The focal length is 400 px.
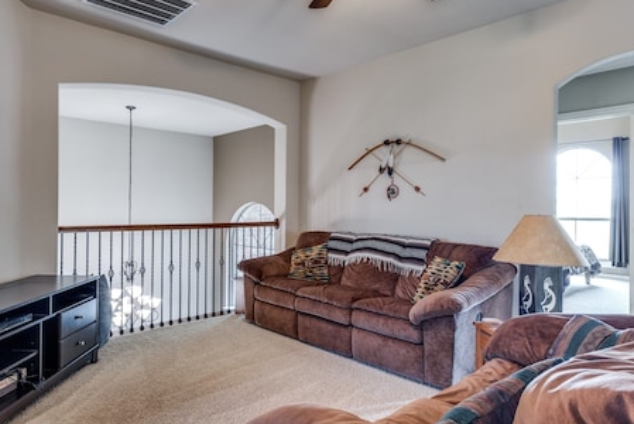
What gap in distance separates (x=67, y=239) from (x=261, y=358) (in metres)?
4.87

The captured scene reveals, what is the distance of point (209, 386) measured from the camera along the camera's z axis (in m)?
2.60

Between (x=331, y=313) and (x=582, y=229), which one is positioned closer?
(x=331, y=313)

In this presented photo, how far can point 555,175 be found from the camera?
3.20 metres

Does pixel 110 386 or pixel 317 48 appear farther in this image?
pixel 317 48

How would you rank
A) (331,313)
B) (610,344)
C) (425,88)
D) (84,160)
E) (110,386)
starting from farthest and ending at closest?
1. (84,160)
2. (425,88)
3. (331,313)
4. (110,386)
5. (610,344)

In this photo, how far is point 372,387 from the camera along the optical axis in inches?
108

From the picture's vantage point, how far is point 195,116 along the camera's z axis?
6.11 metres

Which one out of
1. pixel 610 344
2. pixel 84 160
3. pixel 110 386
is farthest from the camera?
pixel 84 160

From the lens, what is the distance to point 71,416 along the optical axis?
213 centimetres

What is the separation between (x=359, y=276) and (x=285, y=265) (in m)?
0.87

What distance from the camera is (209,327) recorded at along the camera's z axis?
3.88 m

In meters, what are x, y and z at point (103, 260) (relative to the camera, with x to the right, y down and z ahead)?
(-3.84, 0.87, 6.78)

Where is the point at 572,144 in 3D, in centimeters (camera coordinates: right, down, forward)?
(452, -121, 775)

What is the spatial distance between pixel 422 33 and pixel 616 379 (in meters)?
3.43

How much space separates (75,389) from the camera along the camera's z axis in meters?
2.44

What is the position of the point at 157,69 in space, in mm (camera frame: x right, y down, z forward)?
(-1504, -1332, 3582)

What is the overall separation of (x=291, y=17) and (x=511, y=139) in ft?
6.59

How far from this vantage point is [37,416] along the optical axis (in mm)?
2104

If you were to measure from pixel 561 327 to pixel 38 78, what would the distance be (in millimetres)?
3717

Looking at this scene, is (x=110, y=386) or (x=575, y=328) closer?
(x=575, y=328)

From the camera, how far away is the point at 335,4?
2985 millimetres

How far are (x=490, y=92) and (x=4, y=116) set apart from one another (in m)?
3.76
